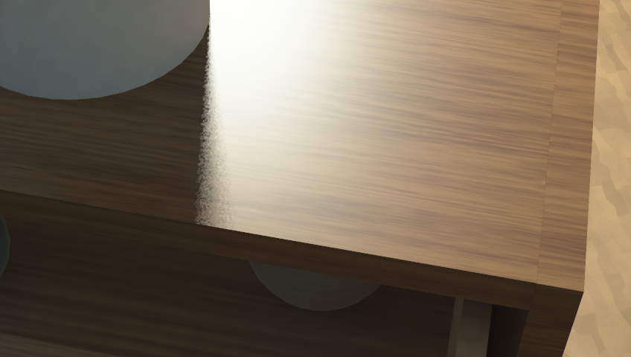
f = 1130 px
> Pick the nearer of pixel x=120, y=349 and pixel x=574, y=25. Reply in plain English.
Of pixel x=120, y=349 and pixel x=574, y=25, the shallower in depth is pixel x=574, y=25.
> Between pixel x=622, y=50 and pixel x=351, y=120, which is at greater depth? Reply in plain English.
Ranking pixel x=622, y=50 and pixel x=351, y=120 by depth, the farther comes out as pixel x=622, y=50.
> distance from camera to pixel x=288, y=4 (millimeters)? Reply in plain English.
Along the camera's viewing axis, pixel x=288, y=4 is 344 mm out.
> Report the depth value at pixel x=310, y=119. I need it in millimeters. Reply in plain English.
The camera sees pixel x=310, y=119 at a depth of 311 mm.
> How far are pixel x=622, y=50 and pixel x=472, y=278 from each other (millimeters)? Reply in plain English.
distance from pixel x=622, y=50 to pixel x=472, y=278 is roughly 679 mm
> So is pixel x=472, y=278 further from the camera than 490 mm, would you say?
no
